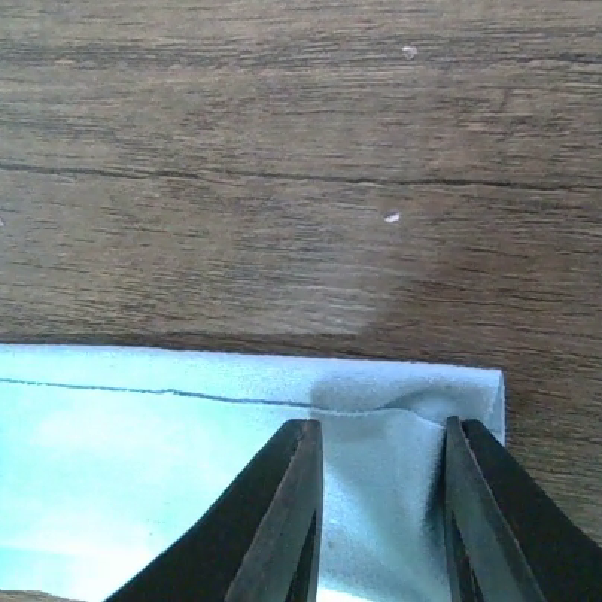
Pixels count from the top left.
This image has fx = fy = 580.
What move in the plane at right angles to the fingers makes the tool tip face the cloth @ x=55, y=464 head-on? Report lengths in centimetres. left: 6.6 centimetres, then down: 1.9 centimetres
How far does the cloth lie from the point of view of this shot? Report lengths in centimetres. 11.7 centimetres
